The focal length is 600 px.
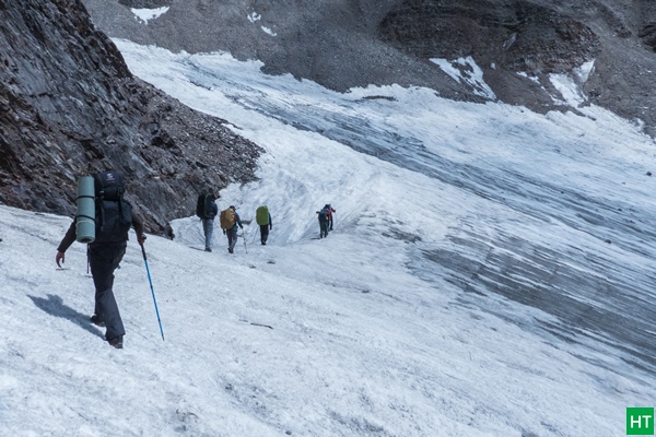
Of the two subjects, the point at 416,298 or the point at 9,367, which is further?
the point at 416,298

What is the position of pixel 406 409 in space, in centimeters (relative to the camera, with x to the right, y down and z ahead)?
(91, 221, 699)

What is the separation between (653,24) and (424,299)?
65.7m

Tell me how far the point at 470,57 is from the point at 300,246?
48.9m

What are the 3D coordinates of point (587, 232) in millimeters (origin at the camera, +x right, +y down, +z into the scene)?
(11645, 613, 27047)

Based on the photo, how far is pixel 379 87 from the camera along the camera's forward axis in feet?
173

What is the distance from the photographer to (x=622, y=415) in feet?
31.9

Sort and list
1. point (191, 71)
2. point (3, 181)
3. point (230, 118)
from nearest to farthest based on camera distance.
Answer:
point (3, 181)
point (230, 118)
point (191, 71)

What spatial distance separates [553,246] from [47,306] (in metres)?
20.4

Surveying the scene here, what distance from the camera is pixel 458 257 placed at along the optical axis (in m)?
19.7

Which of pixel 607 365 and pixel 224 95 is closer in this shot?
pixel 607 365

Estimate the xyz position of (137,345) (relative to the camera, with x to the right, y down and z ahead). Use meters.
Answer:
(-1.99, 1.33, 6.29)

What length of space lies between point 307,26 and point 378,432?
2273 inches

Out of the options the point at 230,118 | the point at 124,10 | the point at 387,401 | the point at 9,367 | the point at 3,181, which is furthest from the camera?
the point at 124,10

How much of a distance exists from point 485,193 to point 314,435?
26.4 m

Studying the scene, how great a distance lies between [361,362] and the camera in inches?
320

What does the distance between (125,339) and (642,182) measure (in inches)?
1562

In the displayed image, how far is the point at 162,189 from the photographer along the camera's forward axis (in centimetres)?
2127

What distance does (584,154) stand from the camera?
44.2m

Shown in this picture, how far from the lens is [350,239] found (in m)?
19.8

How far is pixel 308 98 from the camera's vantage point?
45781mm

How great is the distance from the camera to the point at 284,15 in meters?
60.5

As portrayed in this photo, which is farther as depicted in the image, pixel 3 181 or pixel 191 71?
pixel 191 71
